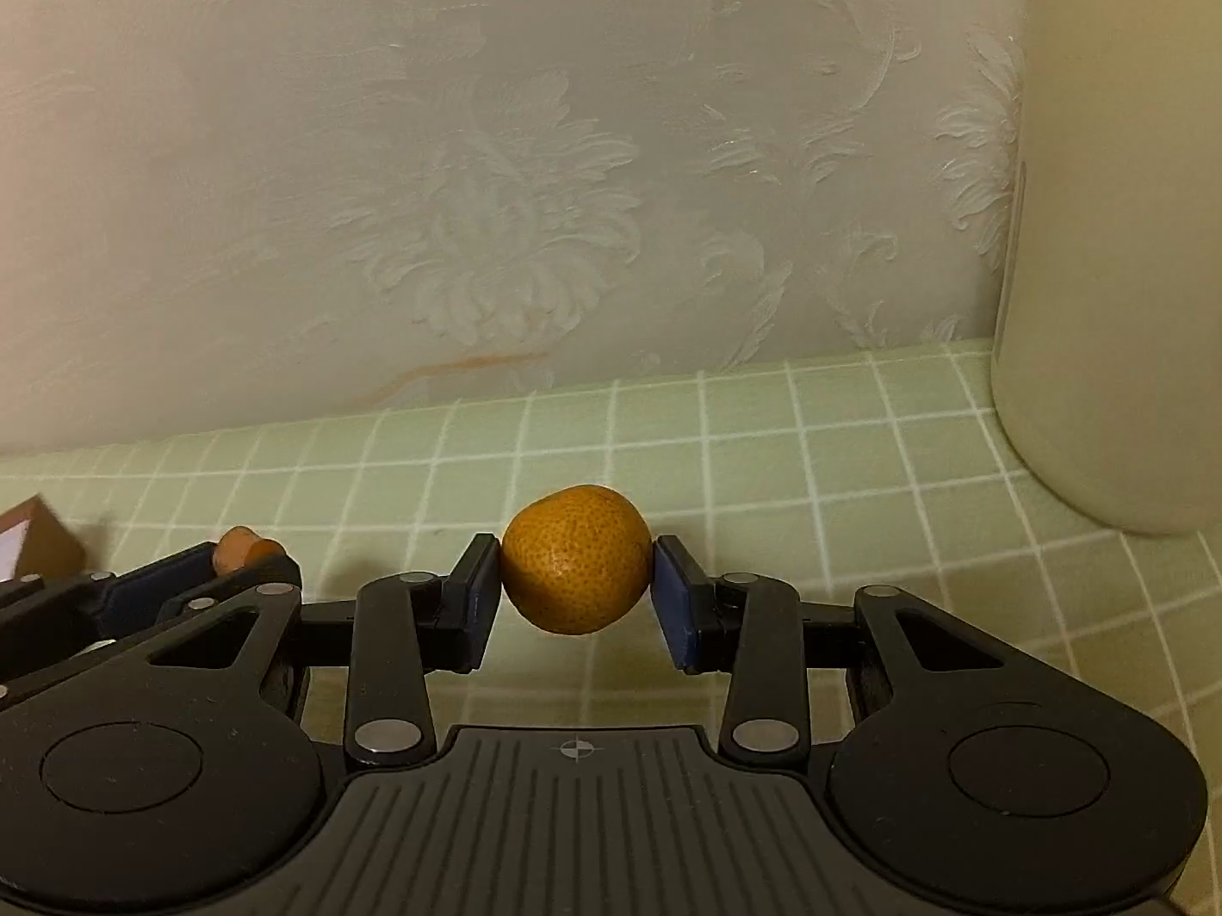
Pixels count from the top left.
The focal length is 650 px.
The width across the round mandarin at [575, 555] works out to 3.2 centimeters.
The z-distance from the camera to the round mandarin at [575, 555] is 12.5 centimeters.
